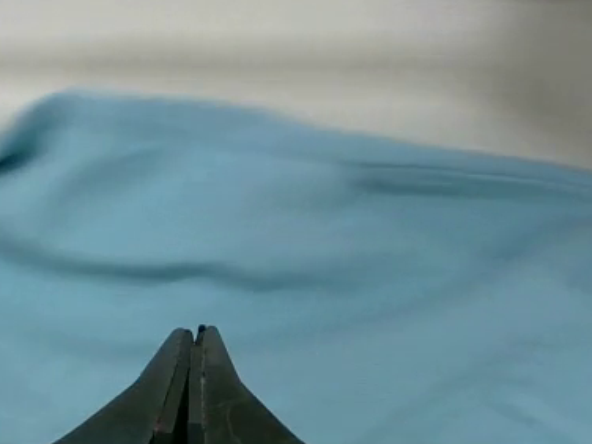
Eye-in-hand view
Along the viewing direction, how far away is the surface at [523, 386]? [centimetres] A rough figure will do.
30
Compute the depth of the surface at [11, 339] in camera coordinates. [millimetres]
351
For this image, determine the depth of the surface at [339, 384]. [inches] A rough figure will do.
12
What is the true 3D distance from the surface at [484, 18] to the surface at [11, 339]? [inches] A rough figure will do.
13
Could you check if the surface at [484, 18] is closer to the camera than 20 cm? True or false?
false
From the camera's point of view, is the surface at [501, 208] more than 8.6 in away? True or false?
true
